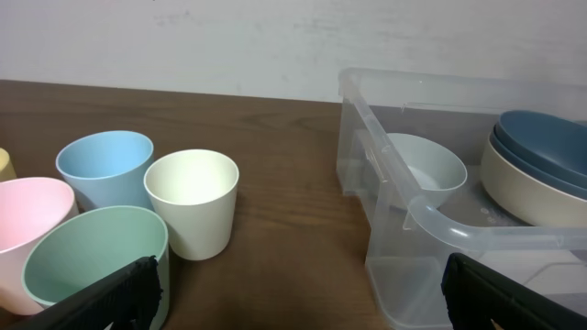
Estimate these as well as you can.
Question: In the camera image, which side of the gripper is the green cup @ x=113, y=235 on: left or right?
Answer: left

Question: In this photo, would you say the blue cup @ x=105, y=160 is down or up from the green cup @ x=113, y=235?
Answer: up

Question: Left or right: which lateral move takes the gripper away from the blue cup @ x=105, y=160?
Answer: right

